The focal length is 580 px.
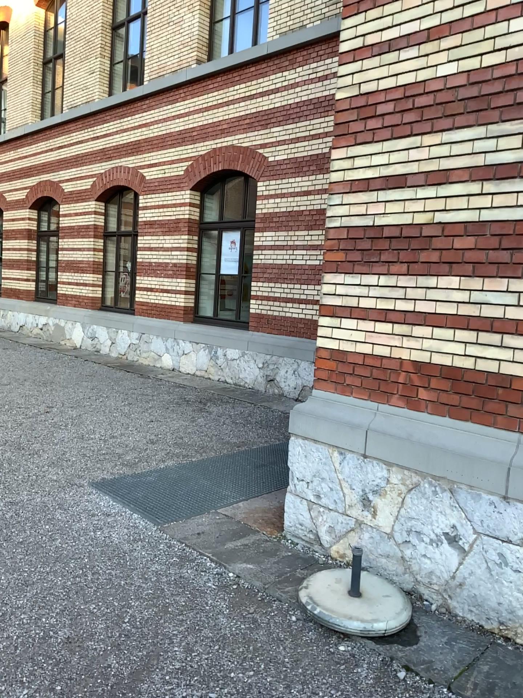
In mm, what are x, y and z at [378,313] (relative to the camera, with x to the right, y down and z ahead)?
(710, -167, 3471)

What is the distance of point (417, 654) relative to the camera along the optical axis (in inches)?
106

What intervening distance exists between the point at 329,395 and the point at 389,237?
3.49ft

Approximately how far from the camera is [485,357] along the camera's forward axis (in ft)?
9.87

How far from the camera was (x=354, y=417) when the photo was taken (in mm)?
3541

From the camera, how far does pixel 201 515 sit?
164 inches

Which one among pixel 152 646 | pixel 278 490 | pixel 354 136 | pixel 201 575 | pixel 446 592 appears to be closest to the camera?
pixel 152 646

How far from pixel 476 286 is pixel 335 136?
140cm

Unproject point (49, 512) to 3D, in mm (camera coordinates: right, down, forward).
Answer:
(-1483, 1200, 4051)

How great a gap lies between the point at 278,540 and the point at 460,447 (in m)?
1.39

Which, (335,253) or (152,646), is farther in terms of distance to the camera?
(335,253)

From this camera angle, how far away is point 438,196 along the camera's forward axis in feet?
10.5

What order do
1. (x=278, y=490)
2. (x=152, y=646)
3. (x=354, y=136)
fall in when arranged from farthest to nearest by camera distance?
(x=278, y=490) > (x=354, y=136) > (x=152, y=646)

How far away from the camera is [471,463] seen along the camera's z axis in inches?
119

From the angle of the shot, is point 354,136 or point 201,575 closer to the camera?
point 201,575

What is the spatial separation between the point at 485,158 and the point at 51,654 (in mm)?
3169

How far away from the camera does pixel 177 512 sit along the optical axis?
165 inches

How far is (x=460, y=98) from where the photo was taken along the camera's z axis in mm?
3080

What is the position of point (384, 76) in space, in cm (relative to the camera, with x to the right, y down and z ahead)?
(73, -156, 341)

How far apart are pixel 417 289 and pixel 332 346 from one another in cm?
69

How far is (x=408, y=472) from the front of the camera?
324 centimetres

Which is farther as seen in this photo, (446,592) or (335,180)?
(335,180)

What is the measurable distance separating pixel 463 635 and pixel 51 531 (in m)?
2.54
